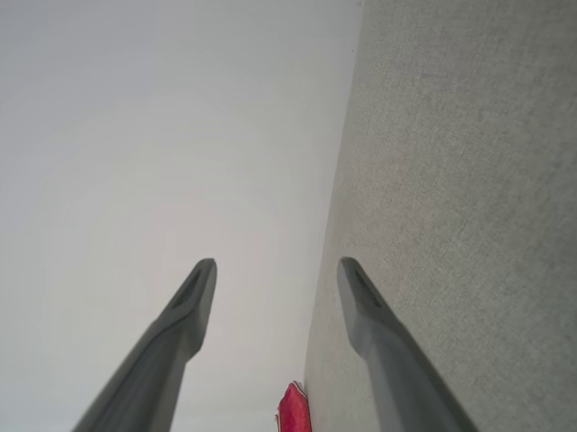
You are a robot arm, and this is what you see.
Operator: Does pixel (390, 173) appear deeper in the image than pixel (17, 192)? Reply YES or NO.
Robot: NO
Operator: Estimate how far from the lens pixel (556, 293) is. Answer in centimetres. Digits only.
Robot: 12.6
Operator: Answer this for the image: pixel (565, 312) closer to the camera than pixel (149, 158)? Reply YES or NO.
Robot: YES
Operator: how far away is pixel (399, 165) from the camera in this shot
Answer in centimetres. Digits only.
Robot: 23.1
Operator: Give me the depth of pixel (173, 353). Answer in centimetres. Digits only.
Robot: 7.5
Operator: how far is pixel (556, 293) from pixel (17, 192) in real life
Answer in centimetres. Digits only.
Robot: 73.0
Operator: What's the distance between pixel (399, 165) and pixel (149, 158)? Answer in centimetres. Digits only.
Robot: 45.5
